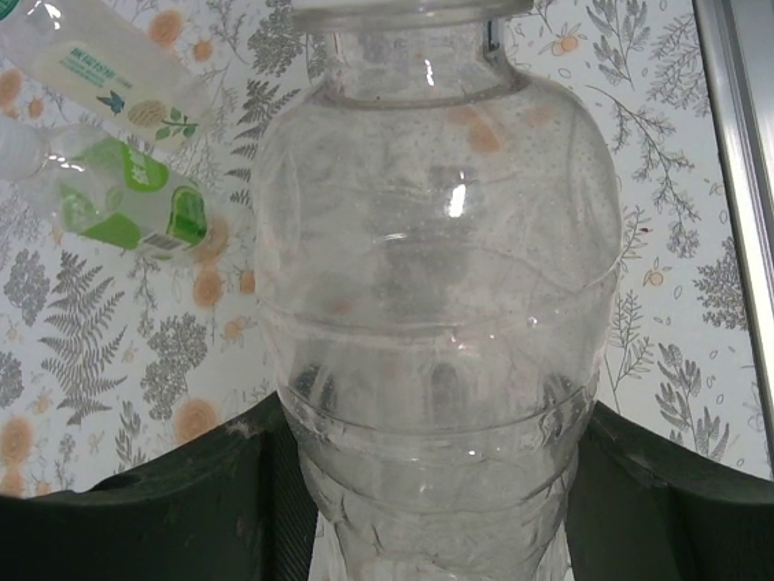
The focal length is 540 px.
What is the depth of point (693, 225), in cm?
31.6
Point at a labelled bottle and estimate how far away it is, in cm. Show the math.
Pixel: (107, 194)
Endpoints: (85, 237), (117, 140)
Size in the image = sqrt((117 - 85)^2 + (237 - 140)^2) = 102 px
True size ≈ 6.5 cm
Depth = focal length * true size / size in the image = 540 * 6.5 / 102 = 34.4 cm
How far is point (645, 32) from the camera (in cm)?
34.4
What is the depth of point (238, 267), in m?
0.416
